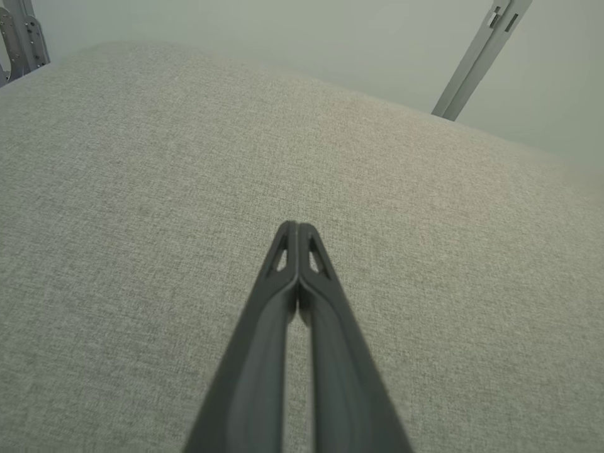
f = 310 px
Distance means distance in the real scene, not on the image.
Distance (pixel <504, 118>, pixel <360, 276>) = 743 mm
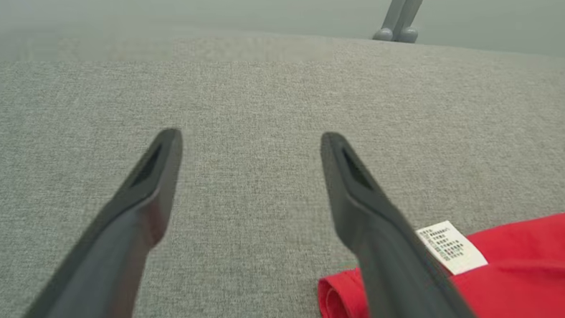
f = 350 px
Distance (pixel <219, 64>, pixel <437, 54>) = 247 mm
